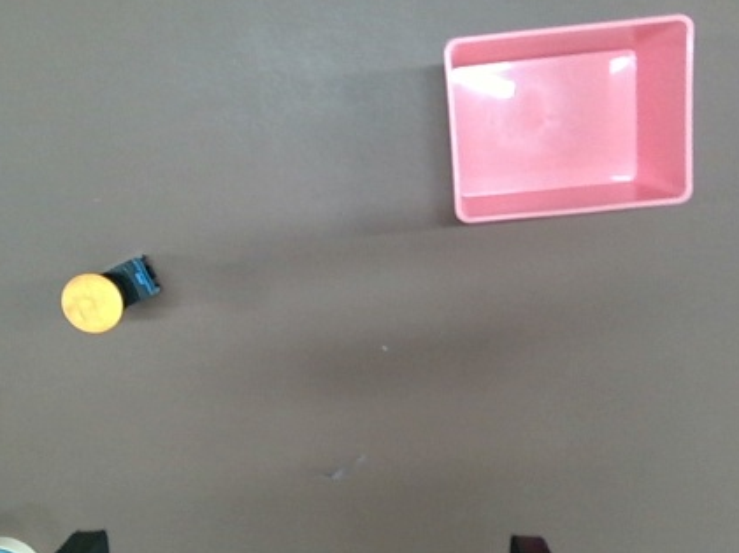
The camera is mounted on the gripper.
Input: Distance of pixel (213,301) from the lens (inches)?
Output: 20.0
Input: the depth at pixel (60,257) (inches)?
Output: 19.8
Input: how far away is pixel (11,430) from the camera in this shot
[inches]
Output: 20.9
Input: How far does pixel (560,448) lie from the point of view of this shot (inches)?
Output: 20.7
Input: Is the gap between the camera and pixel (680,258) smaller than 50 in? Answer yes or no.
Output: yes
Input: Guess how far pixel (688,438) is from the lens. [inches]
Output: 20.6
